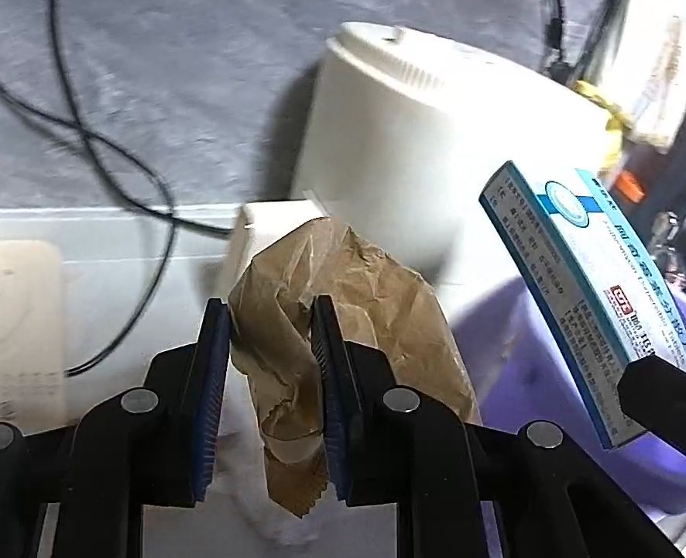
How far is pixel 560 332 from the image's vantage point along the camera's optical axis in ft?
0.474

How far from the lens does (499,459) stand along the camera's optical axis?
0.259ft

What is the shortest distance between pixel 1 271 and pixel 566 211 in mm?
406

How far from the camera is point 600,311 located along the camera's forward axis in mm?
133

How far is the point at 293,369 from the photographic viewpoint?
0.377ft

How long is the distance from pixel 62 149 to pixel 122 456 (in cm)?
37.5

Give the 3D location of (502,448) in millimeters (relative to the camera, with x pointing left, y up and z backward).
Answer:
(-30, -32, -80)

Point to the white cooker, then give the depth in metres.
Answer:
(429, 145), 0.254 metres

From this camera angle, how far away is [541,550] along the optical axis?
56mm

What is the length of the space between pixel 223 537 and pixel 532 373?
0.669ft

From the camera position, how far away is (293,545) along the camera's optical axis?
27.3cm

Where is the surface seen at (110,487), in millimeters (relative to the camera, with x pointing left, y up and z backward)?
(32, -32, -60)

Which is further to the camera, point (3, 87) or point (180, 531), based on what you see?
point (3, 87)

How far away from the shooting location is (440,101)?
242mm

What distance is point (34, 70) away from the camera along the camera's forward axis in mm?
293

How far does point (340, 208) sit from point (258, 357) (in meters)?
0.210

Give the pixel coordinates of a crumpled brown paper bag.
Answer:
(344, 304)

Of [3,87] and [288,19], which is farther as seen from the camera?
[288,19]

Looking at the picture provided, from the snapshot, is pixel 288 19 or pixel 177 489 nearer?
pixel 177 489
